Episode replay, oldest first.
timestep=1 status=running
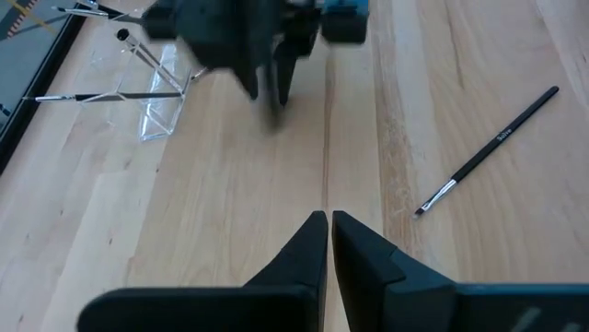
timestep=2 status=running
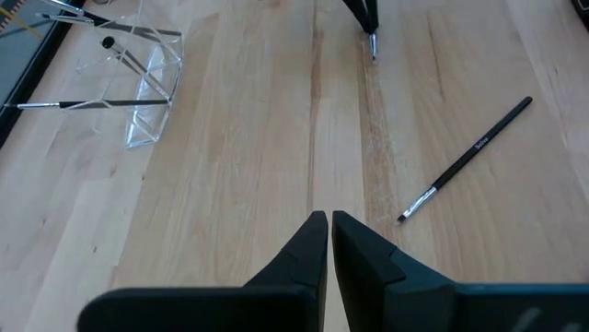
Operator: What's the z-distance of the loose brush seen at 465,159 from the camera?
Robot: Around 0.220 m.
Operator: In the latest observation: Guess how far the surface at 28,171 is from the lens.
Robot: It's 0.396 m away.
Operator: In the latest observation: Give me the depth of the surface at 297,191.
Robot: Looks like 0.255 m.
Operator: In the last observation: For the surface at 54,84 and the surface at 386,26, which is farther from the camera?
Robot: The surface at 54,84 is the more distant one.
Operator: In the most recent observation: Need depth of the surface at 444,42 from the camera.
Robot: 0.274 m, roughly.
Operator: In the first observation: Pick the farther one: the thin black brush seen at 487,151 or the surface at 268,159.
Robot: My answer is the surface at 268,159.
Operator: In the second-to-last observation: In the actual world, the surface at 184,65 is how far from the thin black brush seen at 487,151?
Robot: Close to 0.357 m.
